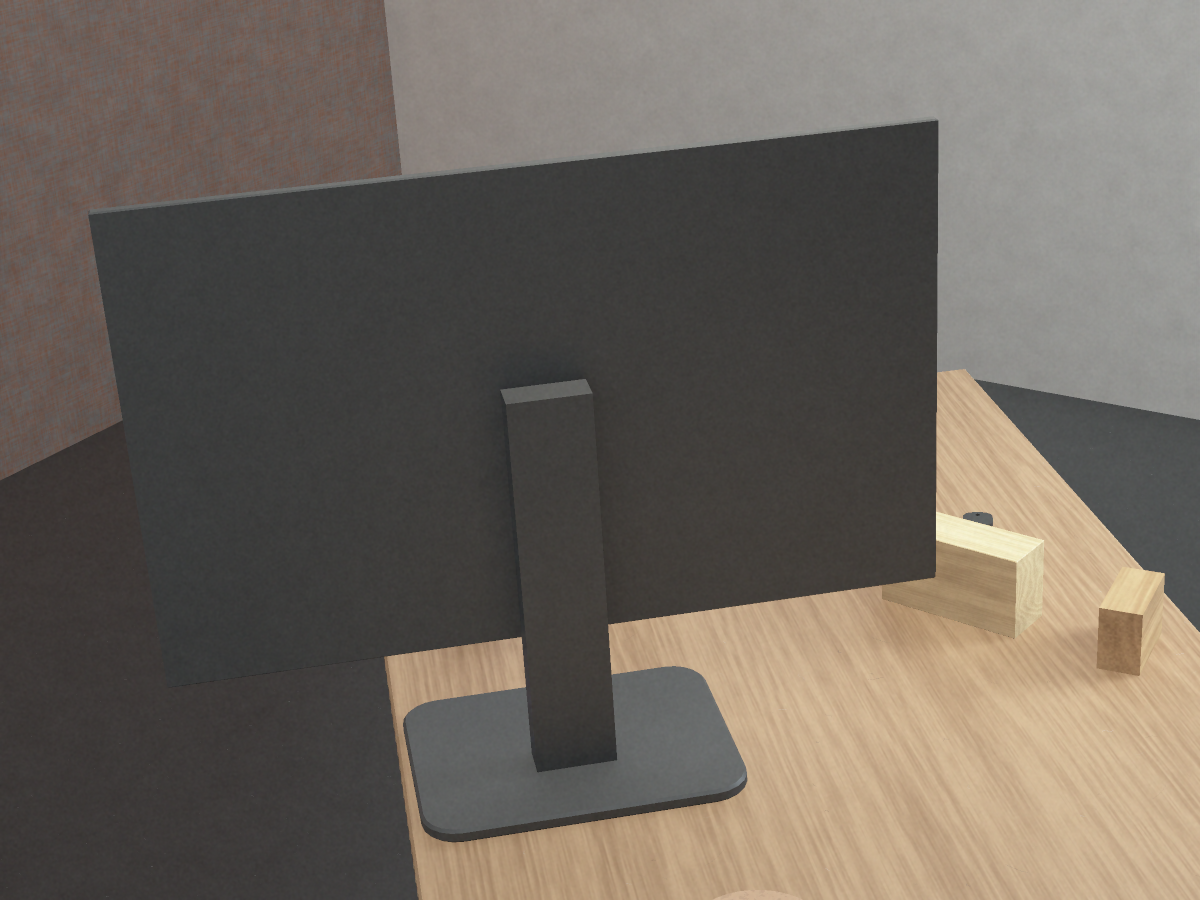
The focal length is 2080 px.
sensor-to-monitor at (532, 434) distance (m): 1.31
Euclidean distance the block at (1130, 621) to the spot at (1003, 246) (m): 2.75
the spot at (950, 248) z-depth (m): 4.21
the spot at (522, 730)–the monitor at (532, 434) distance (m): 0.25
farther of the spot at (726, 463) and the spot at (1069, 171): spot at (1069, 171)
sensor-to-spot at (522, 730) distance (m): 1.46
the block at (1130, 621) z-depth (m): 1.48
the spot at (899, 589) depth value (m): 1.60
